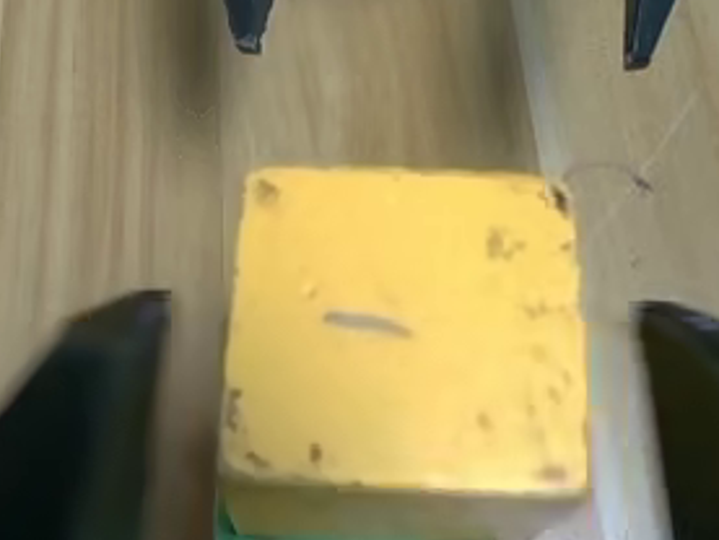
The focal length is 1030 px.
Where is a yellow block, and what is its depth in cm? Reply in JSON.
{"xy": [403, 403], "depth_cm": 10.2}
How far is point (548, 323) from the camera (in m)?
0.11
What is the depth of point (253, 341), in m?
0.10
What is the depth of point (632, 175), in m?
0.26
